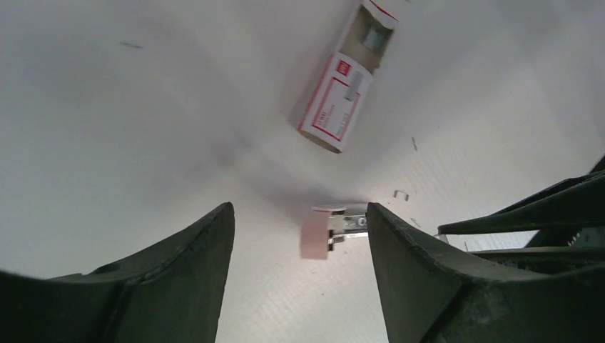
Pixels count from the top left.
**In this picture, how far from the camera is the spot at (494, 209)? Tell me briefly.**
Around 30.4 centimetres.

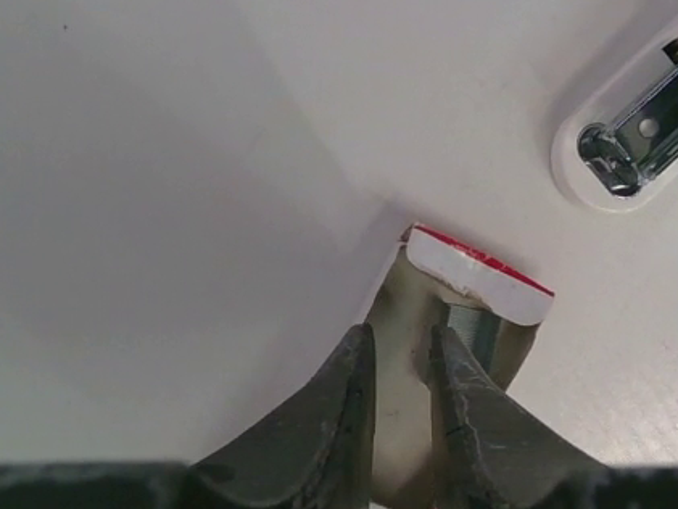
**In this picture, how far from the camera is the spot at (184, 401)? Tell me briefly.**
Around 16.2 centimetres.

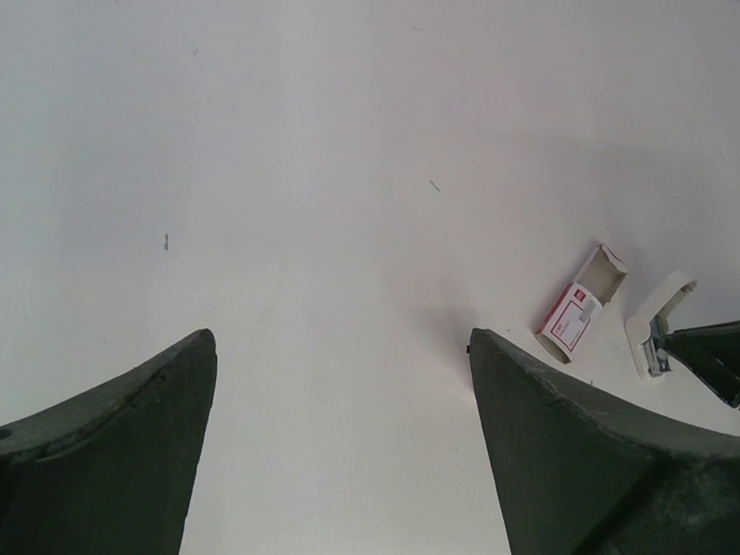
**In this picture, how far from the camera is the spot at (316, 175)? Tell me briefly.**
Around 41.7 centimetres.

